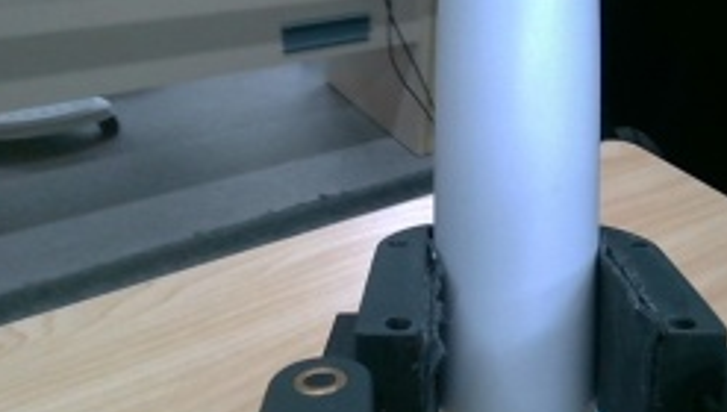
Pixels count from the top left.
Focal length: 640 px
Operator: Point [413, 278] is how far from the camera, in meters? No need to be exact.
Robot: 0.09 m from the camera.
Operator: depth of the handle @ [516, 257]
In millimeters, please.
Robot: It's 86 mm away.
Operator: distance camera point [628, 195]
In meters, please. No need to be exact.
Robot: Depth: 0.50 m.
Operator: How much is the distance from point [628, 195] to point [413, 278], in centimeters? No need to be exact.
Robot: I get 46 cm.
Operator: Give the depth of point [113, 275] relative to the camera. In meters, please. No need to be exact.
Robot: 1.41 m, roughly.
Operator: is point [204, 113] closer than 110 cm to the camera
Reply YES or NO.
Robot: NO
